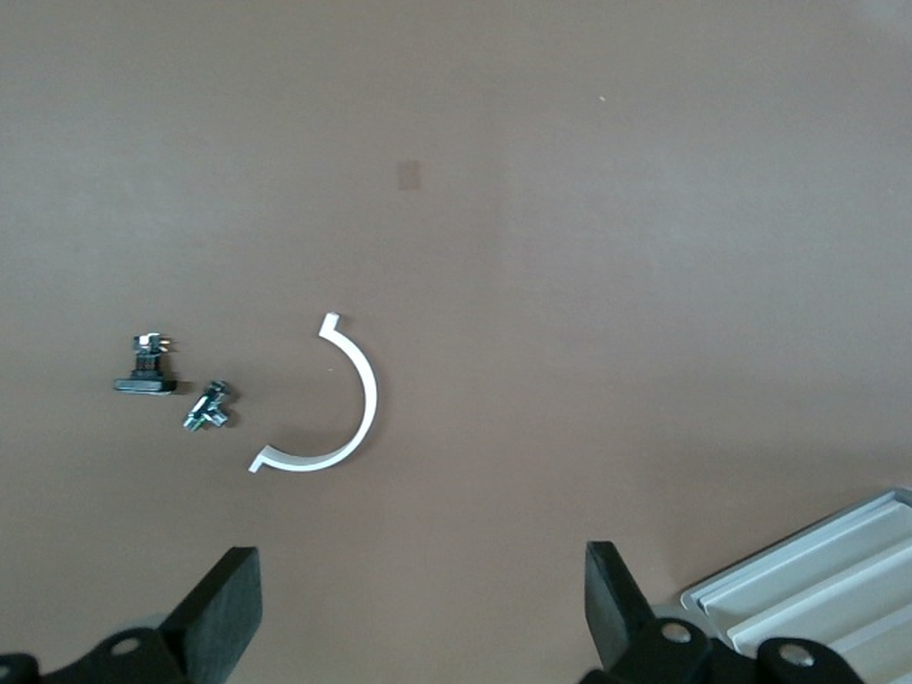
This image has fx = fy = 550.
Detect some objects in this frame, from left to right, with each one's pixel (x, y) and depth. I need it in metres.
- small metal fitting: [207, 408]; 0.596 m
- white curved plastic part: [271, 456]; 0.605 m
- gray plastic tray: [842, 582]; 0.599 m

